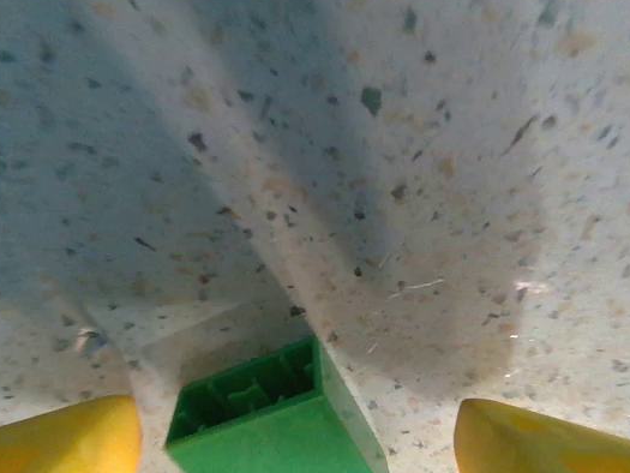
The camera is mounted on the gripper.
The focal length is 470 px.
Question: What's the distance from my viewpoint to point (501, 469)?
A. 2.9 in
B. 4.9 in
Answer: A

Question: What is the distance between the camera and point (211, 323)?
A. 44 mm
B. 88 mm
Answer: B

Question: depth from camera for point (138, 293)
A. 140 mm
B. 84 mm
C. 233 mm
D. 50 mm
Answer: B

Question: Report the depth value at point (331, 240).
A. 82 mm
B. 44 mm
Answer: A

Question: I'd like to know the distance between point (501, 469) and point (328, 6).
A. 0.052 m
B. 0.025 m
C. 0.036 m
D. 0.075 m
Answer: D

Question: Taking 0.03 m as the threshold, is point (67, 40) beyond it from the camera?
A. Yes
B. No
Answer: A

